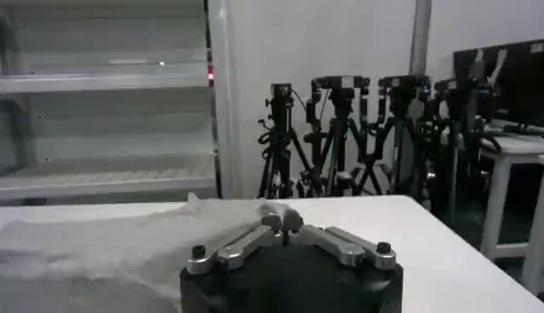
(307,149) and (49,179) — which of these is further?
(307,149)

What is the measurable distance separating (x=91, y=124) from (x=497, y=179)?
1815 mm

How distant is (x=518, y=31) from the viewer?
158.0 centimetres

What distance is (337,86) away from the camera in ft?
3.770

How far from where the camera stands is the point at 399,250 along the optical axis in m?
0.442

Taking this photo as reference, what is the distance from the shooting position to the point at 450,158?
1.210 metres

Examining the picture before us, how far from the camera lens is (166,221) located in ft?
1.751

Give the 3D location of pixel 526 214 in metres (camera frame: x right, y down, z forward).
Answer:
(1.333, 0.279, 1.477)

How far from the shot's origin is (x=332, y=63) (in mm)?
1577

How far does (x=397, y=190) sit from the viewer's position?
117.7 centimetres

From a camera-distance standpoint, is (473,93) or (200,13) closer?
(473,93)

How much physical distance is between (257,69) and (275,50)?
0.142 metres

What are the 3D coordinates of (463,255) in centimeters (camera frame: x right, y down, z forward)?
(28.5, 14.1, 42.1)

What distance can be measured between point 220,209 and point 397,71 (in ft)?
4.793

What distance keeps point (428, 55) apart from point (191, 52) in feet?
4.315

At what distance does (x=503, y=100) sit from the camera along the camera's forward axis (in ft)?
4.267

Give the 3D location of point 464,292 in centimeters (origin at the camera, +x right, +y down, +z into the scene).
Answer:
(23.7, 16.3, 34.8)

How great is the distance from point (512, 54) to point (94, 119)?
189.6 cm

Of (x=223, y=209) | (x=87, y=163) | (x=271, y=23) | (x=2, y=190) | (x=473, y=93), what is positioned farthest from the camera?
(x=271, y=23)

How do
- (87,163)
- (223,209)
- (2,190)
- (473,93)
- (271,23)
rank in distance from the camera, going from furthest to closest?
(271,23)
(87,163)
(473,93)
(2,190)
(223,209)

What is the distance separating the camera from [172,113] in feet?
4.403

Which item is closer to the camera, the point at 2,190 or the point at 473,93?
the point at 2,190

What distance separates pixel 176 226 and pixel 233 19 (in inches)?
49.99
